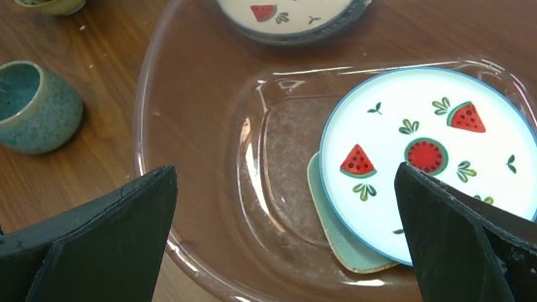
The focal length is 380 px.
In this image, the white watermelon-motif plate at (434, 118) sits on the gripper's right.
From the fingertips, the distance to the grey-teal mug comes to 40.5 centimetres.
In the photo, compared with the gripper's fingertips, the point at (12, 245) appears lower.
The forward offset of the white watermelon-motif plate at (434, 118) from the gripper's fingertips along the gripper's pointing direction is 17.6 centimetres.
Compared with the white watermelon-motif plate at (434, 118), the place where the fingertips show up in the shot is lower.
